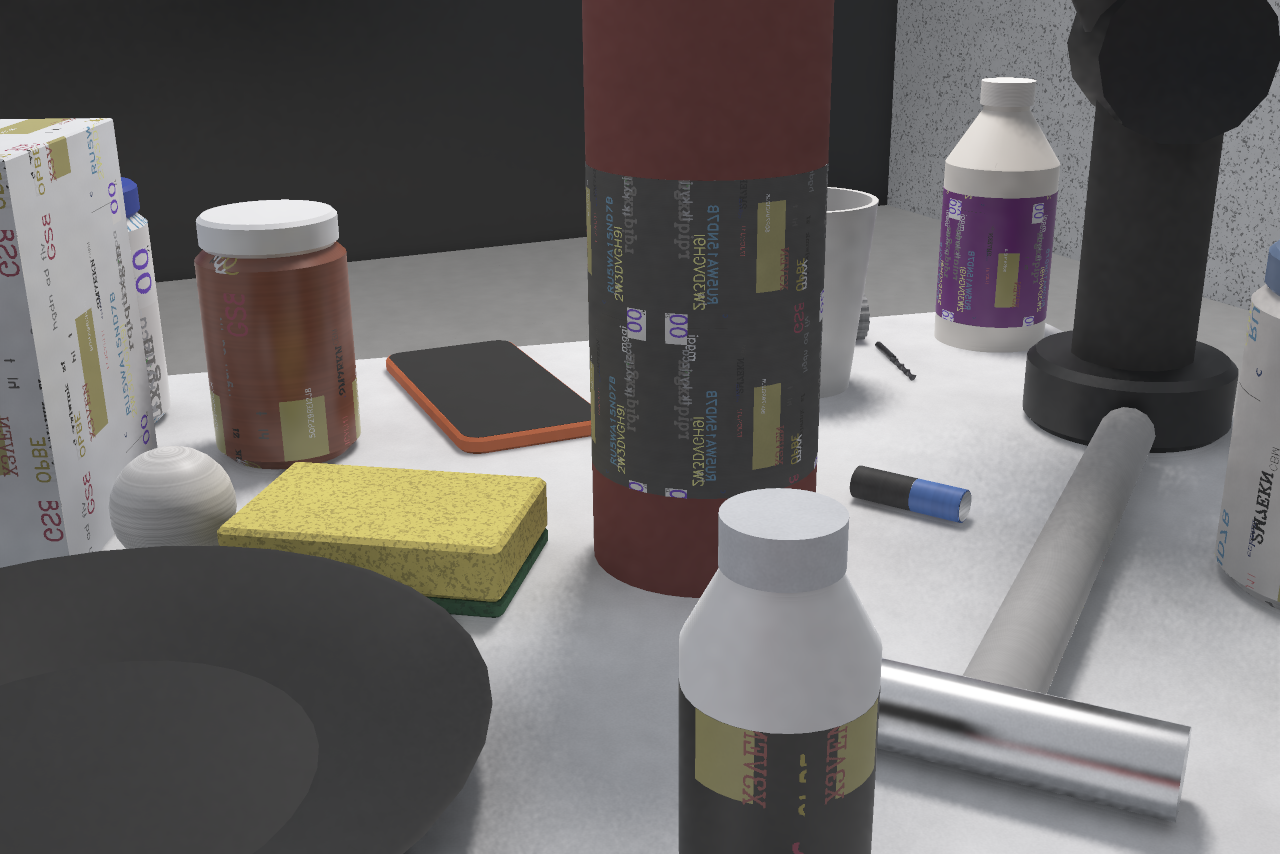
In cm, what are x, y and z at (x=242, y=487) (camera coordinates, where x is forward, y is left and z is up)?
(62.1, 17.8, -2.7)

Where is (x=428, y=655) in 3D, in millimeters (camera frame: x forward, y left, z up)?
(440, 67, -72)

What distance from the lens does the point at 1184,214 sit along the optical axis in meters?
0.630

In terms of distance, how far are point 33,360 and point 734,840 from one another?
32.1 cm

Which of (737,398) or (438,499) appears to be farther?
(438,499)

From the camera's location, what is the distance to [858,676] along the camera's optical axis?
314mm

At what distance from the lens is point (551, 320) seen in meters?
3.554

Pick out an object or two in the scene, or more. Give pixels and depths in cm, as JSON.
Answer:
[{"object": "phone", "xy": [491, 396], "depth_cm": 71.2}, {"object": "ball", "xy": [171, 499], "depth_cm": 51.8}]

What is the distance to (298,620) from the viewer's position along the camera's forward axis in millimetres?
474

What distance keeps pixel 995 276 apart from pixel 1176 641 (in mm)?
348

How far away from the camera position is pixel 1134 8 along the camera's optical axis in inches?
23.25

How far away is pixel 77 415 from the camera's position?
0.536m

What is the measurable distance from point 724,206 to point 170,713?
0.795 feet

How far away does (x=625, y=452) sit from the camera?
20.00 inches

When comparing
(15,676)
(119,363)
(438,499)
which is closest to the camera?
(15,676)

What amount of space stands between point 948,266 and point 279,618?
0.476 metres

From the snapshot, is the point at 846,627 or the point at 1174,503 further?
the point at 1174,503

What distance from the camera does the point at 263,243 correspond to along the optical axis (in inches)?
23.72
